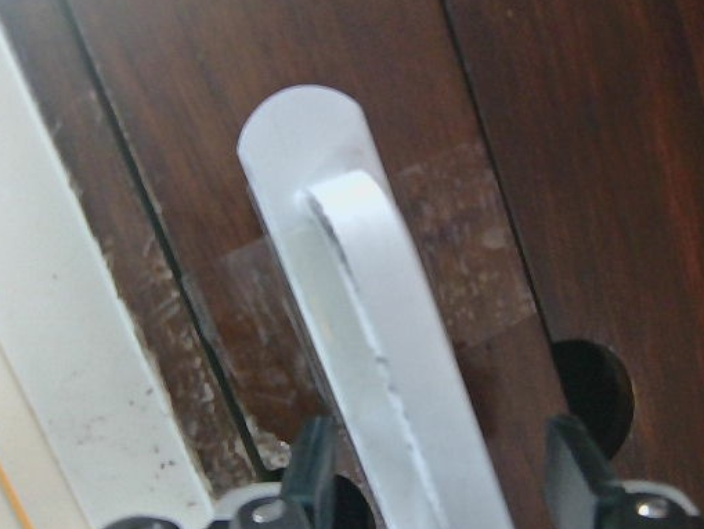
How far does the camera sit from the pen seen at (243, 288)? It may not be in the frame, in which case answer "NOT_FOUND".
NOT_FOUND
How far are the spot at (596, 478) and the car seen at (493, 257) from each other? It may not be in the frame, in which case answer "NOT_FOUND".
NOT_FOUND
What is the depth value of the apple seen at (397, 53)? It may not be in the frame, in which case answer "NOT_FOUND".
NOT_FOUND
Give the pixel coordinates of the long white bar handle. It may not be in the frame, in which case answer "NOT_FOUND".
(385, 352)
